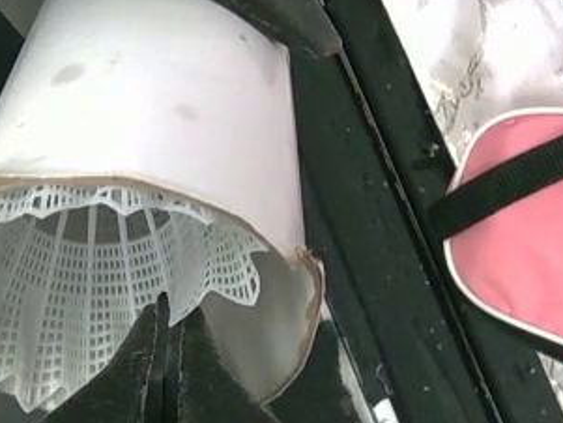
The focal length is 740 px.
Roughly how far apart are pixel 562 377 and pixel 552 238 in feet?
0.26

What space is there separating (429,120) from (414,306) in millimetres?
99

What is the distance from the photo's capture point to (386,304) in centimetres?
41.0

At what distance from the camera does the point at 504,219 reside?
1.124 ft

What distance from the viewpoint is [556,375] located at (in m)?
0.37

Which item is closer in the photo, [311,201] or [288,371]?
[288,371]

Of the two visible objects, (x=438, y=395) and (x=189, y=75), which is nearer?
(x=189, y=75)

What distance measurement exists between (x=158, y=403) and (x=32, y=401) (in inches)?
2.12

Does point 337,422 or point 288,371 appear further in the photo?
point 337,422

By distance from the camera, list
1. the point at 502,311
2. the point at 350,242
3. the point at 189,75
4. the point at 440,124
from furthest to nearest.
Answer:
the point at 350,242 → the point at 440,124 → the point at 502,311 → the point at 189,75

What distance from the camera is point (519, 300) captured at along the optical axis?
0.34 meters

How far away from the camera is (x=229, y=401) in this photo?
9.2 centimetres

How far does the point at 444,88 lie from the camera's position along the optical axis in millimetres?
385

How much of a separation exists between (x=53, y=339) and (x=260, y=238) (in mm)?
54

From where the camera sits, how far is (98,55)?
0.415 ft

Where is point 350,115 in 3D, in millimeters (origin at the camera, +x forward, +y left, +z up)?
(413, -37, 53)

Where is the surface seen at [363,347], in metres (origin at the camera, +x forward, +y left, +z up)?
(0.417, -0.045, -0.076)

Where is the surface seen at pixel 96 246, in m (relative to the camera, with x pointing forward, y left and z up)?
(0.145, 0.037, -0.007)

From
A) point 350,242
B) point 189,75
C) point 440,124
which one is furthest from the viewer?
point 350,242

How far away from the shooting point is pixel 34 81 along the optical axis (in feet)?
0.41

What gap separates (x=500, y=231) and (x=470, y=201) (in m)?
0.02

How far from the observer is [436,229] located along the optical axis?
36.2 centimetres

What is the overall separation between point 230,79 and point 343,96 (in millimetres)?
287
